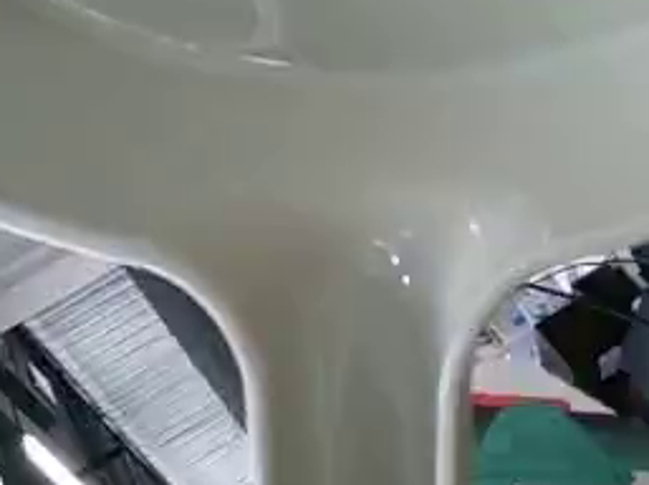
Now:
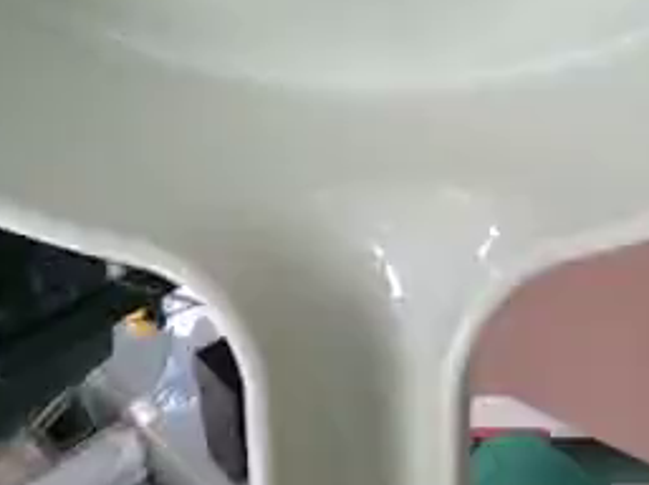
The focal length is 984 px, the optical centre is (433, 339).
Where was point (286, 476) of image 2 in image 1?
moved
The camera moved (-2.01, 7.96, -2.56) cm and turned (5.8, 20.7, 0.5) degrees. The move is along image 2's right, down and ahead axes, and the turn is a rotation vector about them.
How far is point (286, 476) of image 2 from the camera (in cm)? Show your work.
Match in image 1: it moved, so can't triangulate
Estimated depth ~ 13.0 cm
